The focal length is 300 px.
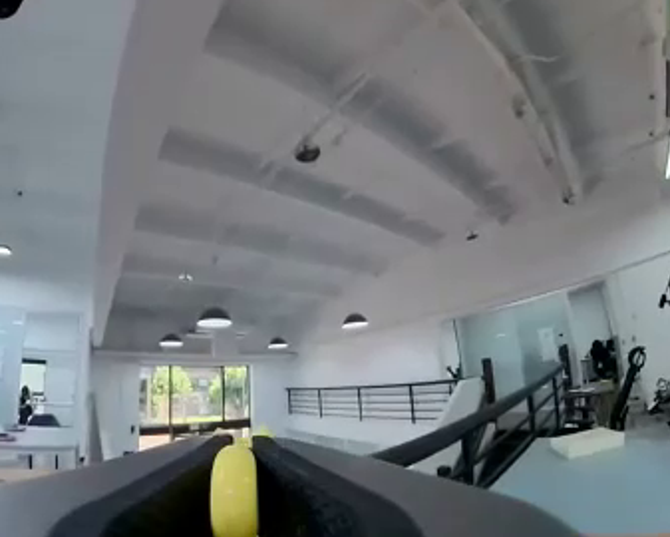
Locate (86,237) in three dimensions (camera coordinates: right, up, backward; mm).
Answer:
(-3999, 580, -3819)

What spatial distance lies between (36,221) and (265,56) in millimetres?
4175

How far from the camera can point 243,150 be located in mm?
3198

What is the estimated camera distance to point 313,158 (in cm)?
227.7

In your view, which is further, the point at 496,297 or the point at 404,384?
the point at 404,384

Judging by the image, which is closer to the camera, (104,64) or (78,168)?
(104,64)

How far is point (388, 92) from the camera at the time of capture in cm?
274.4

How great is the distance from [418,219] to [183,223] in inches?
153.56

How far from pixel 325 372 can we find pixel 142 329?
191.52 inches

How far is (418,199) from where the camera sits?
477.0 centimetres

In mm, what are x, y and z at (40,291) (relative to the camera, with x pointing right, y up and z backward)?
(-4565, -316, -3266)

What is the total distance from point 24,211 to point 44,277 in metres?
1.182

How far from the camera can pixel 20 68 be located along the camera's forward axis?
1.371 metres

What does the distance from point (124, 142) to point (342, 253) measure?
5.307 metres

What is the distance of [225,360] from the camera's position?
6970 millimetres

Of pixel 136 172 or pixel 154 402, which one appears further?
pixel 154 402

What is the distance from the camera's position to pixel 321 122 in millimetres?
2201

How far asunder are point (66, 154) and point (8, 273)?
2640mm

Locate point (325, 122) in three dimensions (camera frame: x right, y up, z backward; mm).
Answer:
(-34, 1099, -2202)

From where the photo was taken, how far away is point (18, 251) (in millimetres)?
3125

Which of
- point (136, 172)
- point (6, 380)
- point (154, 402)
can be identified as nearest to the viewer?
point (136, 172)

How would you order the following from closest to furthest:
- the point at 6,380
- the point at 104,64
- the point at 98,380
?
the point at 104,64 < the point at 6,380 < the point at 98,380

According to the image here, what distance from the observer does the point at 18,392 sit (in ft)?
8.480
